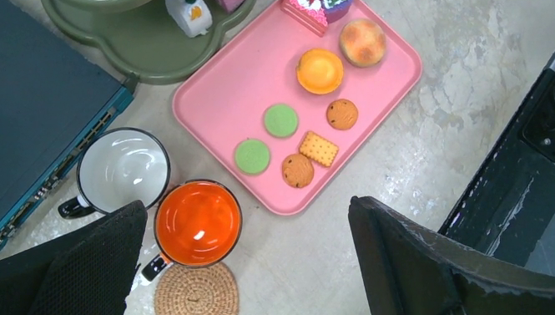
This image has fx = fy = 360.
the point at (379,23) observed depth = 51.4 cm
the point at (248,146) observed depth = 45.9 cm
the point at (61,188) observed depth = 42.5 cm
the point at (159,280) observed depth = 42.3 cm
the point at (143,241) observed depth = 43.2 cm
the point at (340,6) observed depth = 47.8 cm
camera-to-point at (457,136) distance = 51.1 cm
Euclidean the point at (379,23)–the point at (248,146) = 26.4 cm
